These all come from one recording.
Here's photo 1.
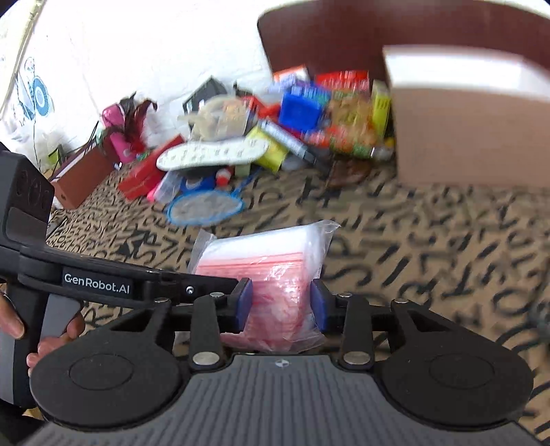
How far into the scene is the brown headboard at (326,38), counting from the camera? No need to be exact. 15 in
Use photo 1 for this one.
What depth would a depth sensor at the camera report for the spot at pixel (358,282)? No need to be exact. 8 in
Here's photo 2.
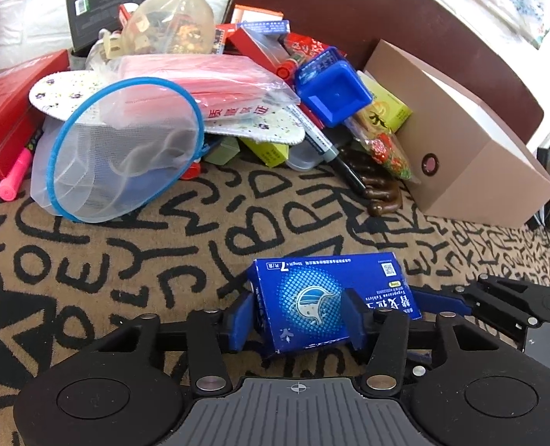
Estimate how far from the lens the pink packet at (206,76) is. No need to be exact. 6 in
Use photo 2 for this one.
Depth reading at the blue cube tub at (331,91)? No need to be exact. 9 in
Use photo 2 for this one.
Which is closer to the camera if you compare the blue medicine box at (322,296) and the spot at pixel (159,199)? the blue medicine box at (322,296)
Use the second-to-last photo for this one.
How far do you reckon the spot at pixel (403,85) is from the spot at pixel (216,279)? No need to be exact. 9 in
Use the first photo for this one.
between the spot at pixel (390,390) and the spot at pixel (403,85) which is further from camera the spot at pixel (403,85)
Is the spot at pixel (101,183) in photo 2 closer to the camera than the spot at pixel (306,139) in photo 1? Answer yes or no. yes
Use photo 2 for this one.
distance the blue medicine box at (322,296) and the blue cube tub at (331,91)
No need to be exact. 7 in
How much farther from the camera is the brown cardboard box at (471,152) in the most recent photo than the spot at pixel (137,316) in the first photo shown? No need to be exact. 6 in
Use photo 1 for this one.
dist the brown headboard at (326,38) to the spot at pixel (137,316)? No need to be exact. 20 in
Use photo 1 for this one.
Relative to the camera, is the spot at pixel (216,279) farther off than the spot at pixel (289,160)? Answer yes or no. no
